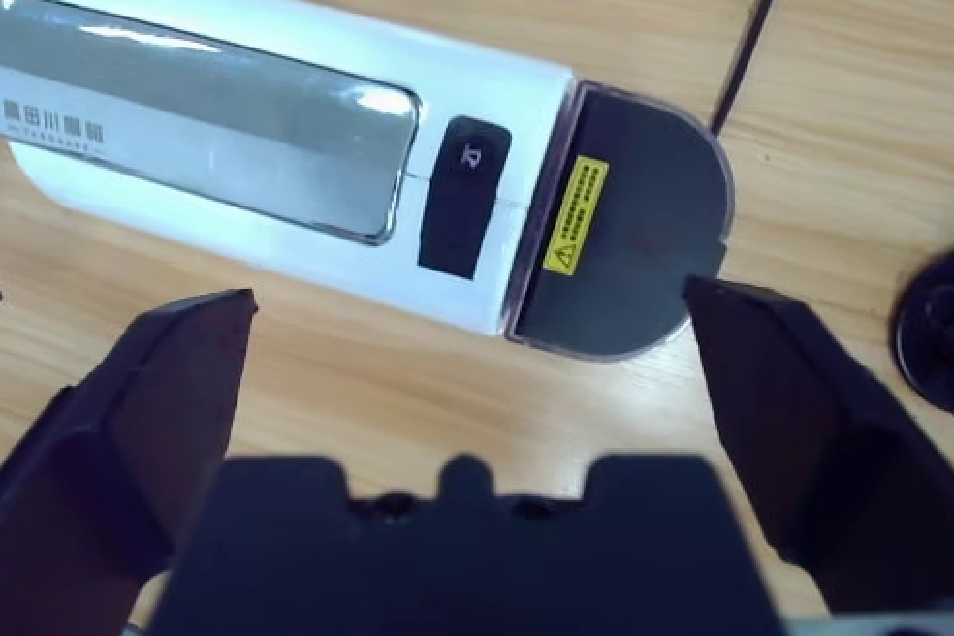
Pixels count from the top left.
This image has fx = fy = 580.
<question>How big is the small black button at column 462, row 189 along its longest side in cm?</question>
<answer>4.6 centimeters.</answer>
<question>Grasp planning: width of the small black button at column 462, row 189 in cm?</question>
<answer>2.0 centimeters.</answer>
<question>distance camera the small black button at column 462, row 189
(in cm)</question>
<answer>17.6 centimeters.</answer>
